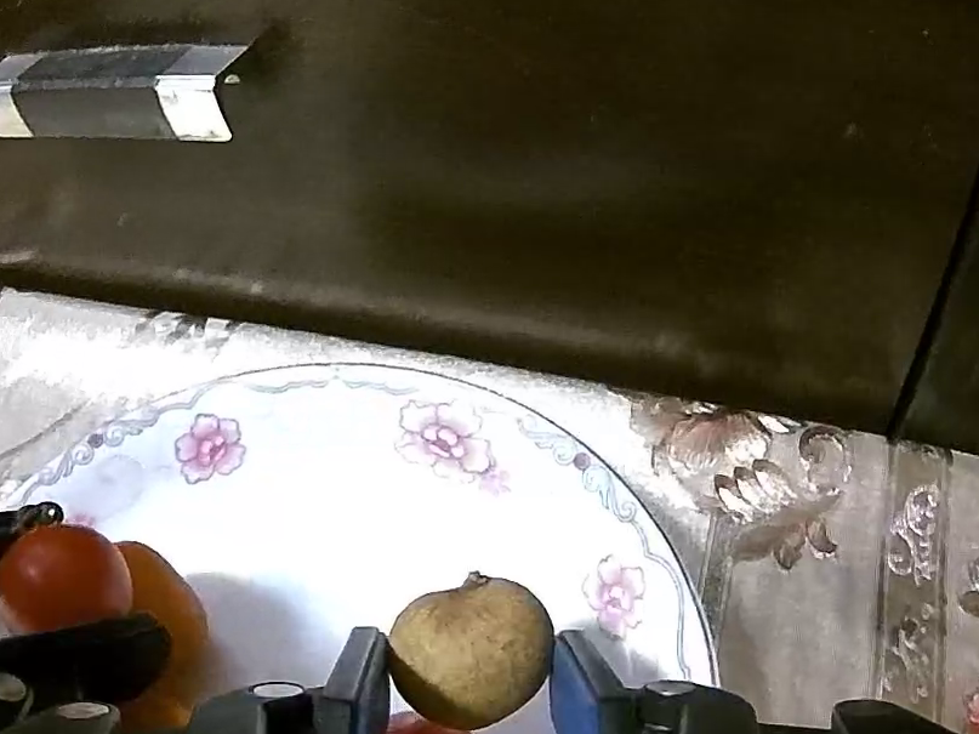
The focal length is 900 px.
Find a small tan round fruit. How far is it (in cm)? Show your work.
Location: (473, 648)
Edge pixels: (445, 591), (502, 718)
Size in pixels = √((502 − 445)² + (718 − 591)²) = 139 px
True size ≈ 2.1 cm
Depth = focal length × true size ÷ size in pixels = 900 × 2.1 ÷ 139 = 13.6 cm
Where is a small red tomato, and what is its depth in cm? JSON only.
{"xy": [62, 576], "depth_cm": 15.6}
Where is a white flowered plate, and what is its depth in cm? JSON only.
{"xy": [312, 500], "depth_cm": 22.7}
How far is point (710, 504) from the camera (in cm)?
22.6
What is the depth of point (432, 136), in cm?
21.3
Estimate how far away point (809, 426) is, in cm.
23.4
